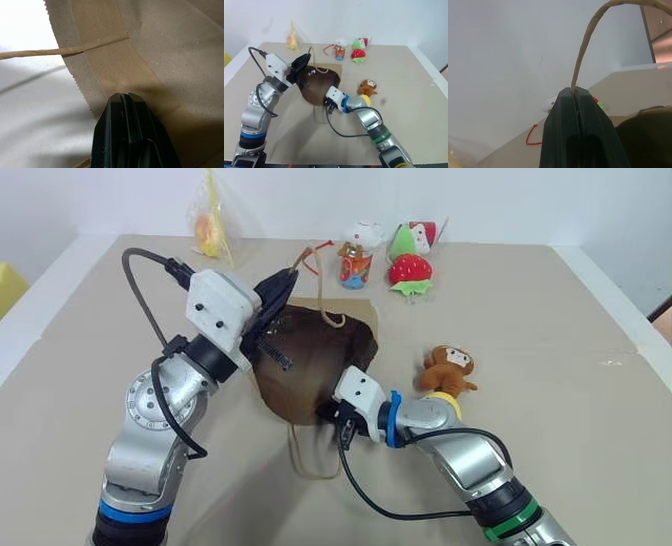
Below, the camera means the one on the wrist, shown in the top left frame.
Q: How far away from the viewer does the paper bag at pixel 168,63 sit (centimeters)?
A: About 10.3 cm.
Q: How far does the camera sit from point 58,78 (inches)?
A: About 4.6 in.
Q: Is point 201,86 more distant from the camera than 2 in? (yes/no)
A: Yes.
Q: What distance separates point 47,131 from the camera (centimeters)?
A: About 10.0 cm.
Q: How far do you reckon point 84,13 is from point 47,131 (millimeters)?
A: About 102 mm.
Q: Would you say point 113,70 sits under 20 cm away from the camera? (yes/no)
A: Yes.
